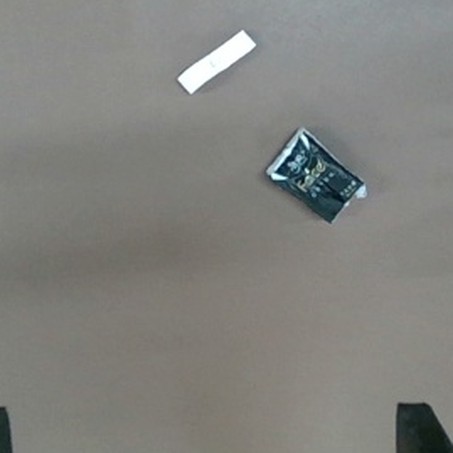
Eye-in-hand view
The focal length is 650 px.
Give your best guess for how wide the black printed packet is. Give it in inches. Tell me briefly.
roughly 2 inches

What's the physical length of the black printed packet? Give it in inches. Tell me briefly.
About 3 inches, I think.

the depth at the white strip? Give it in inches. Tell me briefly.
Roughly 23 inches.

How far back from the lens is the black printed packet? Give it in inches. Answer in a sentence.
Its depth is about 23 inches.

